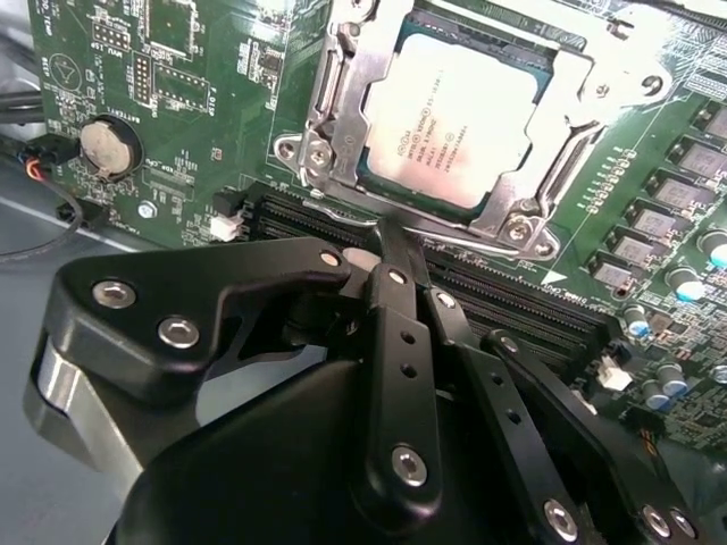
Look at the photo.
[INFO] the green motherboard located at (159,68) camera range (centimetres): 15.2
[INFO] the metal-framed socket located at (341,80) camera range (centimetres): 13.4
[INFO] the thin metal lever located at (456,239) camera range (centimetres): 15.9
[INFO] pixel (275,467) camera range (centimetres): 6.4
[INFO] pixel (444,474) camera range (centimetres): 7.6
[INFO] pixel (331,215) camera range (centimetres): 16.2
